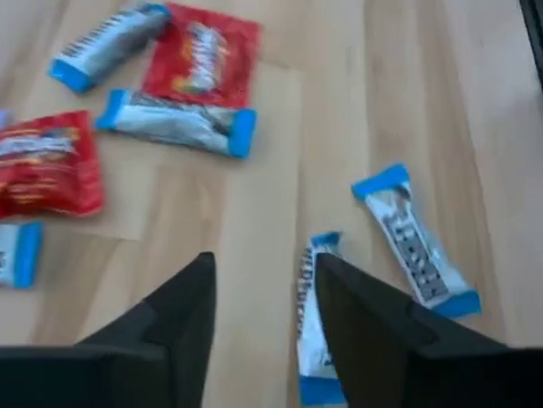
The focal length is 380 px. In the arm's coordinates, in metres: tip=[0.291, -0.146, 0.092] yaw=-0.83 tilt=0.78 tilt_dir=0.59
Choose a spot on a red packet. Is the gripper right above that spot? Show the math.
Red packet: pixel (199, 72)
Spot straight below the gripper: (226, 313)
Gap right in the image: about -0.020 m
Gap up in the image: about 0.152 m
Image right, in the arm's axes = (cos(yaw), sin(yaw)) = (cos(-0.83), sin(-0.83)) = (0.675, -0.738)
Image up, in the arm's axes = (-sin(yaw), cos(yaw)) = (0.738, 0.675)
Move = gap right * image right + gap up * image up = -0.020 * (0.675, -0.738) + 0.152 * (0.738, 0.675) = (0.099, 0.117) m
Target = tip + move = (0.291, -0.146) + (0.099, 0.117) = (0.390, -0.029) m
Distance to move = sqrt(0.099^2 + 0.117^2) = 0.153 m
Lined up (within 0.02 m)? 0.153 >= 0.02, so no
